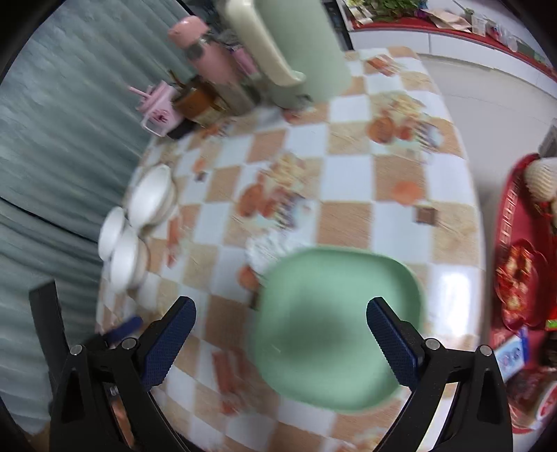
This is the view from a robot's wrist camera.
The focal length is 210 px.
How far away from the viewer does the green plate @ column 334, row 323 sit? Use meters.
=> 0.180
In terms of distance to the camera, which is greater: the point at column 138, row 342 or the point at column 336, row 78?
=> point at column 336, row 78
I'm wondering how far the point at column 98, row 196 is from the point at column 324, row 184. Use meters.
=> 0.966
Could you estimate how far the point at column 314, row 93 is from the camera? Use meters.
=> 0.275
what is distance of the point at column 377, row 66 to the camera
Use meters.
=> 0.270
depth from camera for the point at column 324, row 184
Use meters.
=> 0.246
